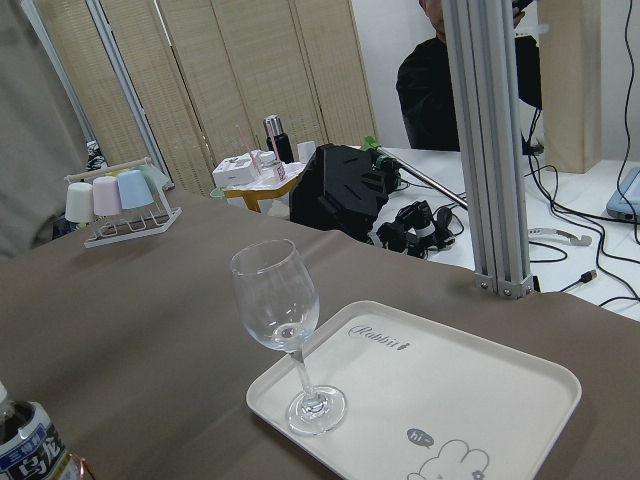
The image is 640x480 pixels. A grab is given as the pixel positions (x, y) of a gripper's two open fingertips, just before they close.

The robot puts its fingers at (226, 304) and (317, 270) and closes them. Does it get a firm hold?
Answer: Yes

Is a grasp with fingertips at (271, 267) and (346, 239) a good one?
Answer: No

